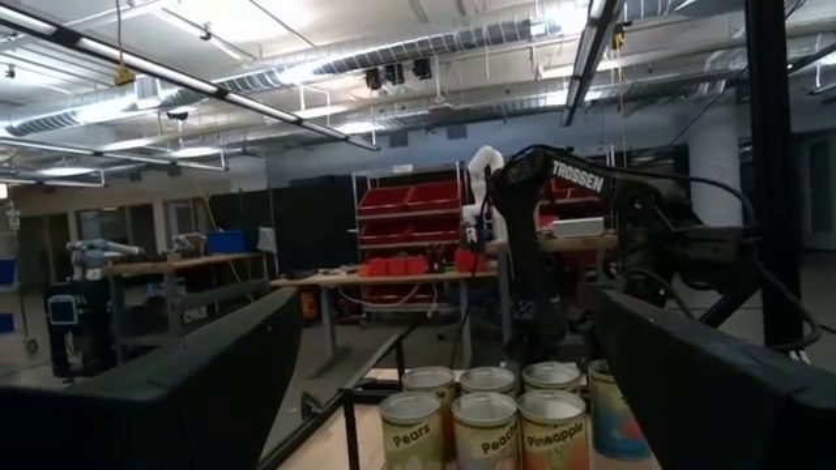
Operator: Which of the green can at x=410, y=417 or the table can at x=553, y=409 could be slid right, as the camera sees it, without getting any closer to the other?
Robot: The table can.
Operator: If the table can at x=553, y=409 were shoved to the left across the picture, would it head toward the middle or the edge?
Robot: The middle.
